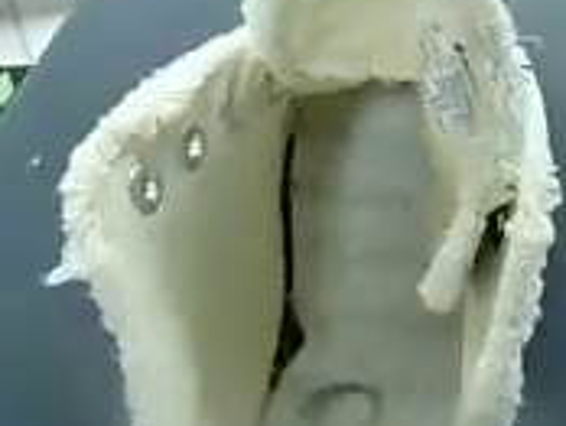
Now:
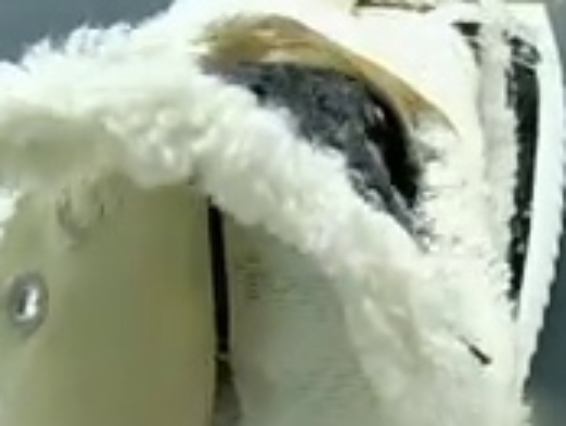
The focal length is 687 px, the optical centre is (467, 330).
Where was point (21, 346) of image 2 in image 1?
[182, 175]
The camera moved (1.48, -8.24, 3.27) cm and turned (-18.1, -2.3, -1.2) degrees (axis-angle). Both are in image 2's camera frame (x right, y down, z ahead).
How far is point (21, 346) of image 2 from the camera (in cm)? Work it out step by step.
Same point in image 1: (182, 175)
Lens distortion: too large to triangulate
Estimated depth: about 9.5 cm
